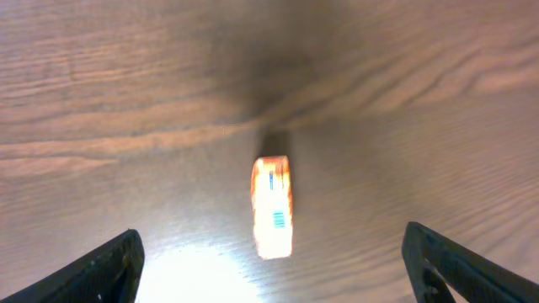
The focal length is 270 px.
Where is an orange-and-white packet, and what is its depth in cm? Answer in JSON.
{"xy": [270, 179], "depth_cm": 20.9}
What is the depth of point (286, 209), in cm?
20.9
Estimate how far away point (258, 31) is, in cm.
27.4
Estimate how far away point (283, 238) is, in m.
0.207
